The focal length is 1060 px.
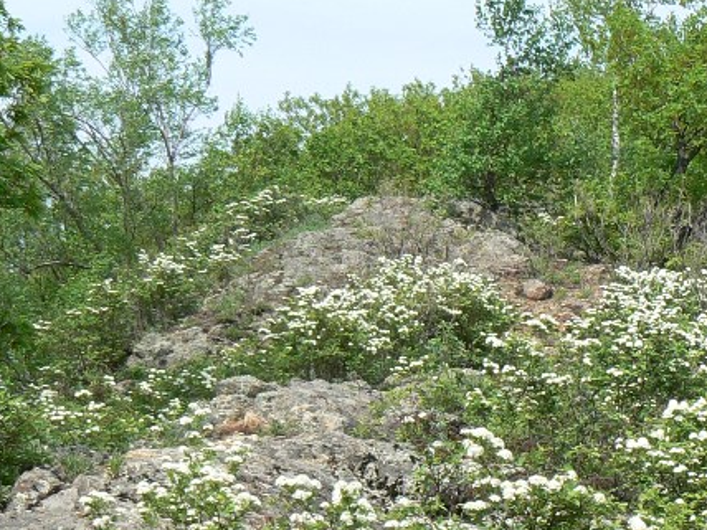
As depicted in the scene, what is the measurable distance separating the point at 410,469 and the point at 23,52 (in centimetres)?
758

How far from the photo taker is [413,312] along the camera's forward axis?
14175mm

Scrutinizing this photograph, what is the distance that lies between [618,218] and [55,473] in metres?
12.7

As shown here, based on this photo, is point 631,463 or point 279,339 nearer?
point 631,463

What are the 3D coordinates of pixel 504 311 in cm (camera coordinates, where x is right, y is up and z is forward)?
(208, -63, 1455)

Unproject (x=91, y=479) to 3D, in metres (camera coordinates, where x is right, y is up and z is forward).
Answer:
(-2.08, -1.76, 8.98)

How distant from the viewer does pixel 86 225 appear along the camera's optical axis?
95.5 feet

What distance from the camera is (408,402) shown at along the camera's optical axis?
36.9 feet

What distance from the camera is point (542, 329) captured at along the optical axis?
44.0ft

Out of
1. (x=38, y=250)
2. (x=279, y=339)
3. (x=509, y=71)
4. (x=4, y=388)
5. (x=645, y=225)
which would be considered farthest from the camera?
(x=38, y=250)

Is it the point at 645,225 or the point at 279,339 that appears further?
the point at 645,225

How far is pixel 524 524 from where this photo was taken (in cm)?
553

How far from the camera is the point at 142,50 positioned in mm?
32605

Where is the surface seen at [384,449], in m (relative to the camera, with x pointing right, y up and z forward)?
(0.29, -1.75, 10.01)

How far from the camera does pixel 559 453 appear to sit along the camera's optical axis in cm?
912

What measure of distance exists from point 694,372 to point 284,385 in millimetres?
4783

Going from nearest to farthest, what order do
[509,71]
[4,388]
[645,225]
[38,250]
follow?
[4,388] → [645,225] → [509,71] → [38,250]

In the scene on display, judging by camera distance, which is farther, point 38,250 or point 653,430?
point 38,250

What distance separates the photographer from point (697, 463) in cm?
770

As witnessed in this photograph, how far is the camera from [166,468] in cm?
717

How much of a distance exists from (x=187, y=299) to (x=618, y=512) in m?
14.8

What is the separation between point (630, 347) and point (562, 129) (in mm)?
13461

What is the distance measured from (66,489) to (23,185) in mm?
6291
